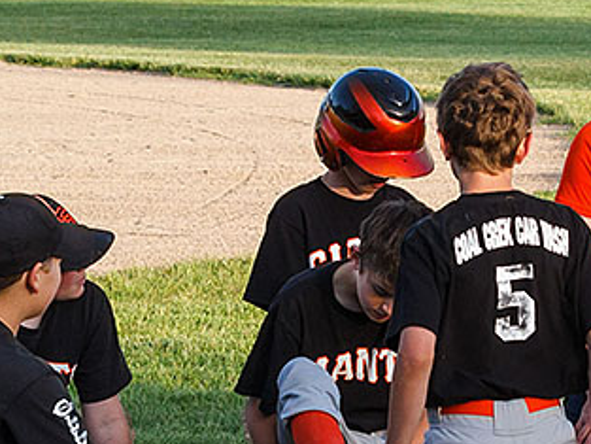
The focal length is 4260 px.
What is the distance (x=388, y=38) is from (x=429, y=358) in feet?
86.7

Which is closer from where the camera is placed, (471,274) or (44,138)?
(471,274)

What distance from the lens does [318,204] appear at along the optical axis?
11489 millimetres

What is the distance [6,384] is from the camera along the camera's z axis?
875cm

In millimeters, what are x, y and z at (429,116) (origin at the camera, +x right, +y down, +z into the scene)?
(794, -626, 25231)

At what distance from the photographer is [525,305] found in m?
9.39

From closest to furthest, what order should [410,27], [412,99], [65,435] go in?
[65,435], [412,99], [410,27]

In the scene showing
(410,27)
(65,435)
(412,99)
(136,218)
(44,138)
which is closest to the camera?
(65,435)

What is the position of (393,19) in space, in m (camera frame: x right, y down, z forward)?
(0.90, -1.86, 39.24)

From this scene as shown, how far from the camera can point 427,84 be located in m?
28.2

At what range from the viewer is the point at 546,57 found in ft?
106

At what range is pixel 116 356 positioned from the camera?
10.8m

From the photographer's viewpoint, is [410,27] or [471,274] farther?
[410,27]

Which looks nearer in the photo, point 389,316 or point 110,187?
point 389,316

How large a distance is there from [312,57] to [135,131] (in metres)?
7.11

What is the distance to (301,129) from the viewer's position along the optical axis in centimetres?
2548

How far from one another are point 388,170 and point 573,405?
3.36 feet

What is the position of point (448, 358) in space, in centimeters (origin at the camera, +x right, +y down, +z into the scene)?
(34, 30, 951)

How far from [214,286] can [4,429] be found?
8149 mm

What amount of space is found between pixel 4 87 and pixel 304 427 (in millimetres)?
19403

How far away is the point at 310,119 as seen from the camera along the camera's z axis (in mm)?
26325

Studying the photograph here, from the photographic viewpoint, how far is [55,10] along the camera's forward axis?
42.7 meters

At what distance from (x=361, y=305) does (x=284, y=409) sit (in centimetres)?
33
